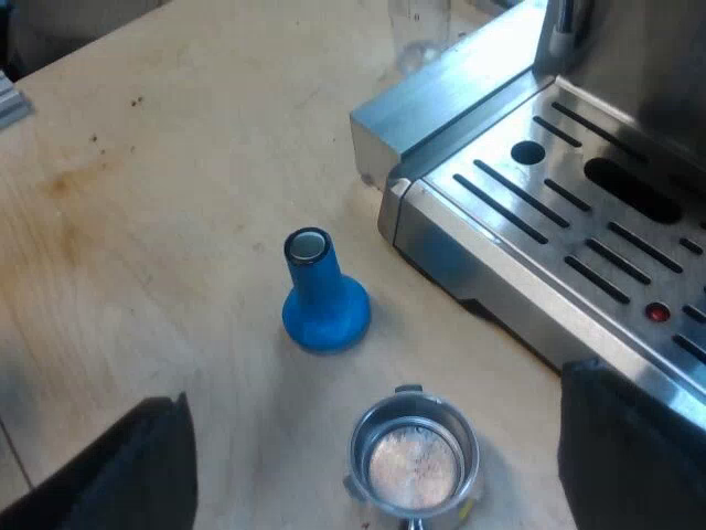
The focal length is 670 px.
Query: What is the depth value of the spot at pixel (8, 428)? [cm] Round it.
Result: Around 38 cm.
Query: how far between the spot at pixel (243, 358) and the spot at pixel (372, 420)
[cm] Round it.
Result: ~10 cm
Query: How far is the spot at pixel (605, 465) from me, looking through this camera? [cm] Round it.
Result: 9 cm.
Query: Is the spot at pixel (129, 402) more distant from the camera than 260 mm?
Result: Yes
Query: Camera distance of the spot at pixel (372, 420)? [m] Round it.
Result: Roughly 0.32 m from the viewpoint.
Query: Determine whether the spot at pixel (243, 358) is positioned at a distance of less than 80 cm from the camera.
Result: Yes
